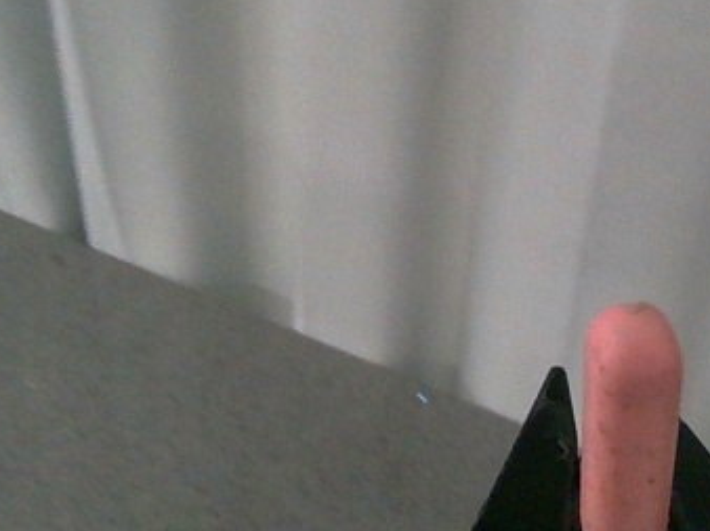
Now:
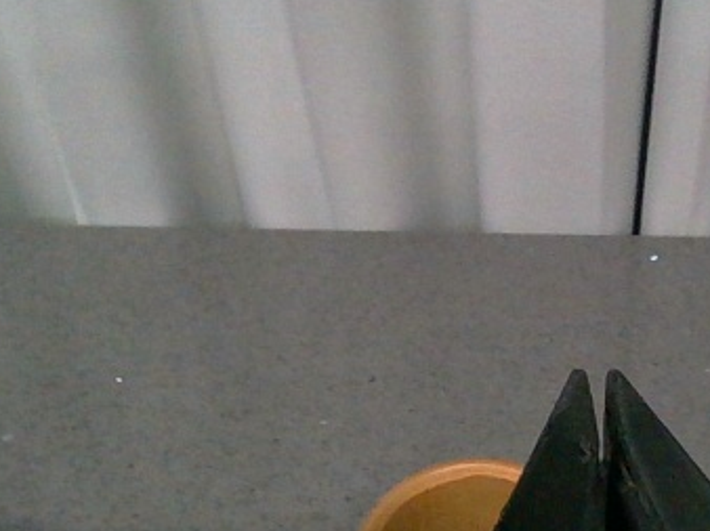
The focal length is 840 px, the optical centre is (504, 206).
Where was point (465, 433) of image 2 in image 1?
out of view
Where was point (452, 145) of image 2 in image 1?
out of view
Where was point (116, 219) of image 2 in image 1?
[336, 342]
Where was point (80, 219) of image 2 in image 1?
[301, 329]
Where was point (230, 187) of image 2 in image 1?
[458, 344]
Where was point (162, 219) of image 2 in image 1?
[381, 357]
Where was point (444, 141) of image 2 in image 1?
out of view
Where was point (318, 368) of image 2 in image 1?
out of view
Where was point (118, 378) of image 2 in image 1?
out of view
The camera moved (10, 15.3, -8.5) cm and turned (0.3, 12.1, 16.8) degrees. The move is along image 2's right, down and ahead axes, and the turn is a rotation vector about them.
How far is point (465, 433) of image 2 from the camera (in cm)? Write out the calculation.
Match in image 1: out of view, so can't triangulate
Depth by eye ≈ 49.4 cm
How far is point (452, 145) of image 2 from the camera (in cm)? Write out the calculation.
Match in image 1: out of view, so can't triangulate
Depth by eye ≈ 68.0 cm
